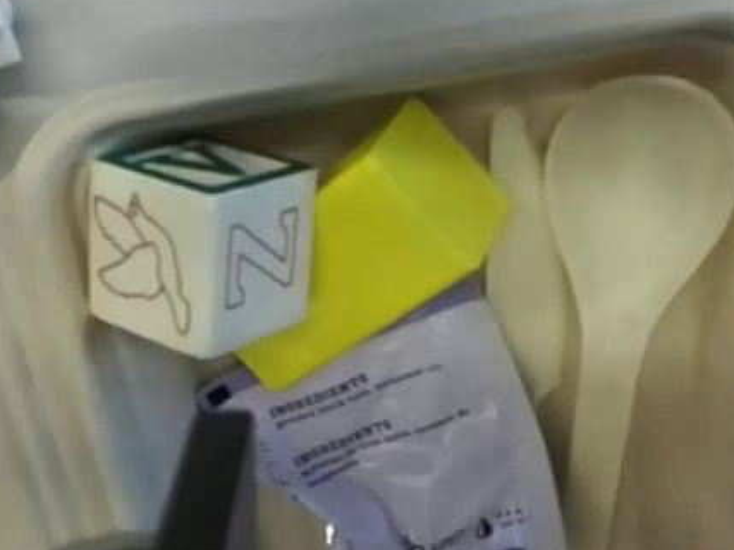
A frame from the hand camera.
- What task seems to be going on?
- The gripper seems to be picking up or placing items in a tray.
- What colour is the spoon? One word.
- Beige
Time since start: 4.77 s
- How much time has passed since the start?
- 4.77 s have passed since the start.
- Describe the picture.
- A tray holds a white letter block, a yellow block, a pale purple packet with printed ingredients, a spoon and another pale utensil, with a dark blurry shape at the lower left.
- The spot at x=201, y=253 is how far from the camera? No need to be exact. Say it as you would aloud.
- Twenty-two centimetres
